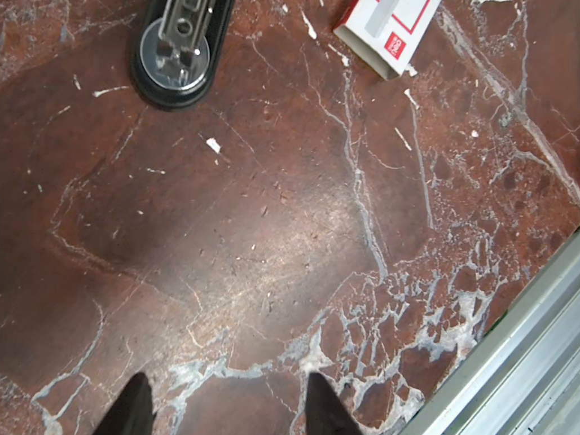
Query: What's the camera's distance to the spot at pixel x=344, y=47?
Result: 197 millimeters
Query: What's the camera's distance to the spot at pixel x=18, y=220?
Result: 139 millimeters
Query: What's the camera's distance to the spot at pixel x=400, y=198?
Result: 221 millimeters
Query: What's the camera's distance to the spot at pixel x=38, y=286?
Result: 145 millimeters
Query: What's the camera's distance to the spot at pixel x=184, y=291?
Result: 172 millimeters
